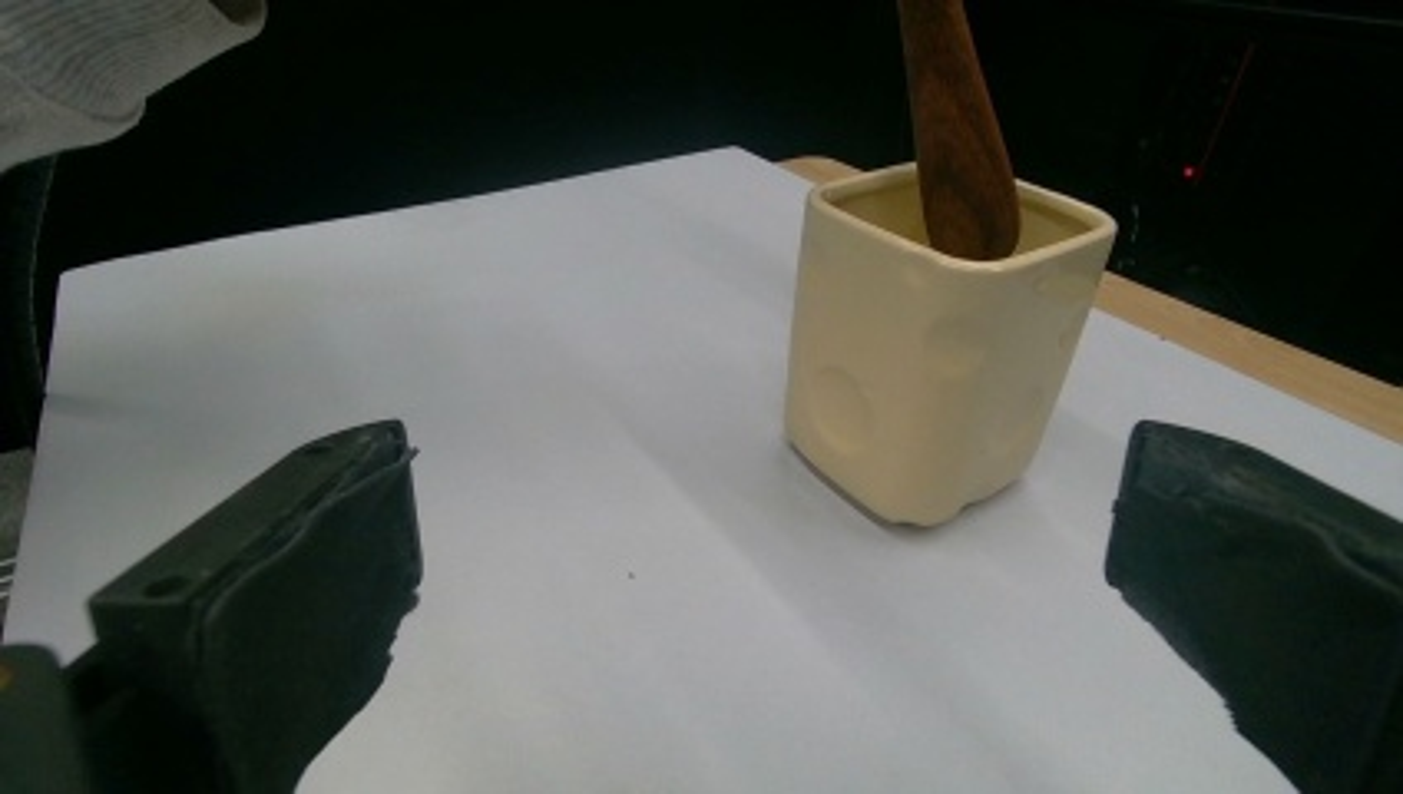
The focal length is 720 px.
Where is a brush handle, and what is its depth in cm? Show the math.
Pixel: (961, 157)
Edges: (915, 134), (997, 122)
Size in pixels = sqrt((997 - 915)**2 + (134 - 122)**2) = 83 px
True size ~ 2.5 cm
Depth = focal length * true size / size in pixels = 720 * 2.5 / 83 = 21.7 cm
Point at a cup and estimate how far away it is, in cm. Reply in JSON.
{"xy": [931, 339], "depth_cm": 21.8}
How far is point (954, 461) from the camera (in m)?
0.245
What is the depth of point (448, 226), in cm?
49.2
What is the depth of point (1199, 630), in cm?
7.3
